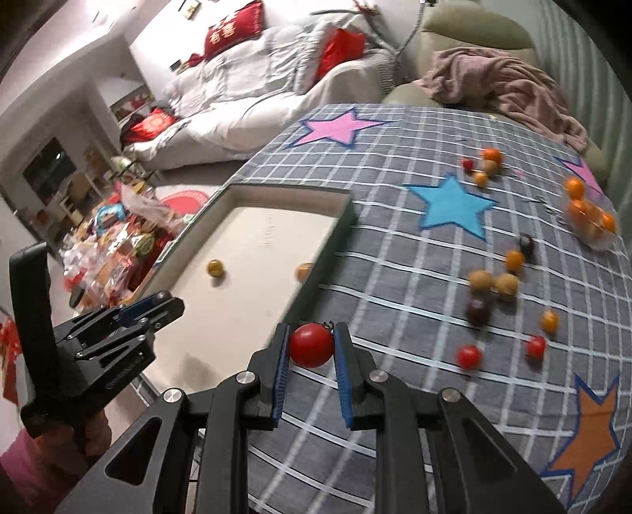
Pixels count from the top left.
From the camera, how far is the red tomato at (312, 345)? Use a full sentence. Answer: Along the camera's viewing axis, the red tomato at (312, 345) is 10.4 cm out.
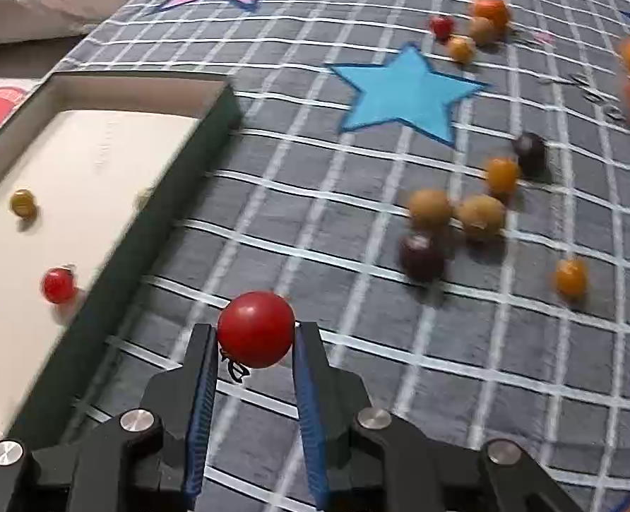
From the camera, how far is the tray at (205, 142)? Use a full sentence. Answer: Along the camera's viewing axis, the tray at (205, 142) is 27.7 cm out.
